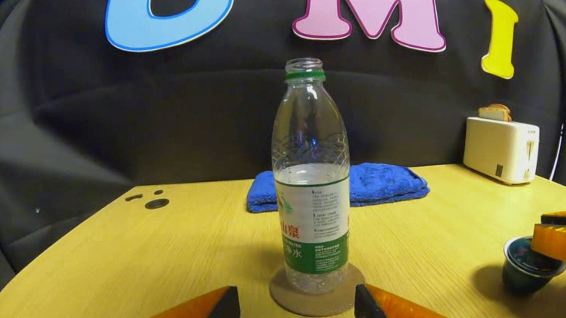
To help a person at the camera spot the white toaster, should I tell them it's right or left of the bottle at [309, 147]?
A. left
B. right
B. right
Is the bottle at [309, 147] the wrong answer to 'which is more to the left in this image, the bottle at [309, 147] or the white toaster?'
A. no
B. yes
A. no
If a sonar at the camera pinged, whose echo would come back last, the white toaster or the bottle at [309, 147]?
A. the white toaster
B. the bottle
A. the white toaster
Which direction should the bottle at [309, 147] be pushed, toward the camera or away from the camera, so it ends up the same distance from the lens as the white toaster?
A. away from the camera
B. toward the camera
A. away from the camera
